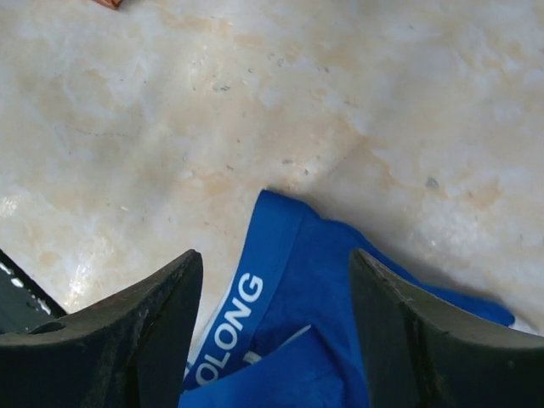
Point column 401, row 314 is it farther from camera than point column 219, row 348?
=> No
Point column 424, row 42 is it farther from camera than point column 208, row 98?
=> No
Point column 116, row 352 is it farther from camera than point column 137, row 253?
=> No
Find the distance between point column 48, row 188 and the camera. Report lengths in centimeters.
=> Roughly 29.1 cm
Between point column 208, row 98 and point column 116, row 352, how far is it, in centimeters?
=> Roughly 19.1 cm
How far is point column 219, row 348 located from point column 401, row 314, in centimeters?
=> Roughly 20.5 cm
Based on this photo, what's the distance between point column 137, row 253 and point column 424, row 42, in centimeters?
=> Roughly 23.5 cm
